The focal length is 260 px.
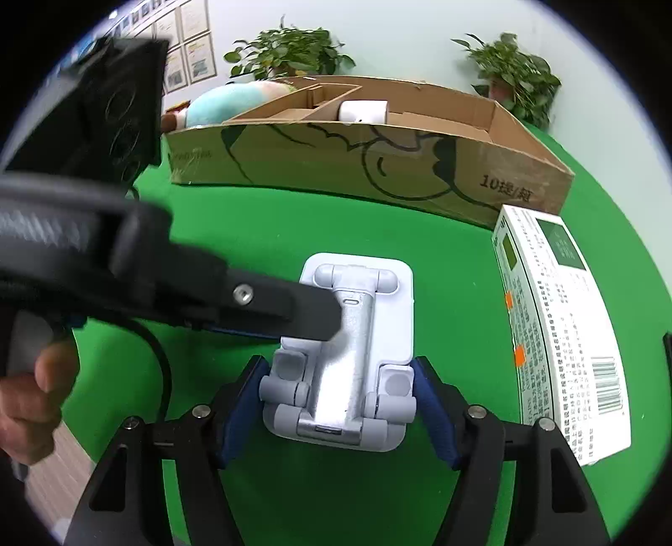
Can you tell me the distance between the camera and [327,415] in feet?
0.314

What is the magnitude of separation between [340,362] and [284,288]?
45 millimetres

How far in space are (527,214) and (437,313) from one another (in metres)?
0.111

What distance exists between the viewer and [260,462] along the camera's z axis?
0.097 meters

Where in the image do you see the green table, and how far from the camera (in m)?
(261, 235), 0.193 m

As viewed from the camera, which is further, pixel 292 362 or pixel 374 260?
pixel 374 260

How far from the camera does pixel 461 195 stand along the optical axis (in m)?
0.187

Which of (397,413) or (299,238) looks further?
(299,238)

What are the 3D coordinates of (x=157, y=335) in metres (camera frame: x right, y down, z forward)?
(-0.121, 0.035, 0.138)

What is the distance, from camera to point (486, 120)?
0.371 meters

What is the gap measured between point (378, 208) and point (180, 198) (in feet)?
0.717

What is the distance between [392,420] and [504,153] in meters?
0.192

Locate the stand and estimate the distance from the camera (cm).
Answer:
[357, 349], 11.1 cm

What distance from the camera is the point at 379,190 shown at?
208 mm

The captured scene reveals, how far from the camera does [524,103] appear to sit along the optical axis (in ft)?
2.029

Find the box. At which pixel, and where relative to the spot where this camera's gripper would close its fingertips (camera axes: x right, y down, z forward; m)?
(378, 160), offset (0.030, -0.134, 0.057)

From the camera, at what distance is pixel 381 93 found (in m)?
0.408

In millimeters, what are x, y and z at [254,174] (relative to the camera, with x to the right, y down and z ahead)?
(-83, -107, 227)

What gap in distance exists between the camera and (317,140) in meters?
0.185

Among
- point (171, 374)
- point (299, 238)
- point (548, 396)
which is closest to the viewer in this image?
point (548, 396)
